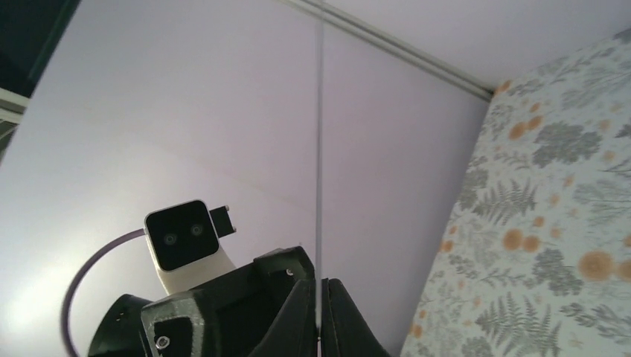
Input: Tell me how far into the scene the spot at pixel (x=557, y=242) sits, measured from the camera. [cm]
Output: Approx. 48.1 cm.
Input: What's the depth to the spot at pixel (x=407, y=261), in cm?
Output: Approx. 78.5 cm.
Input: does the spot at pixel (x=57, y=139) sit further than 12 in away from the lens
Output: Yes.
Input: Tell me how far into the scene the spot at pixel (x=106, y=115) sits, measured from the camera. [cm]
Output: Approx. 66.7 cm.
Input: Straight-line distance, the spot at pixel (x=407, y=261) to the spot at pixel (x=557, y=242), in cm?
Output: Approx. 35.1 cm.
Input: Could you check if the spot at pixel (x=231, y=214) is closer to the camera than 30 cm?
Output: No.
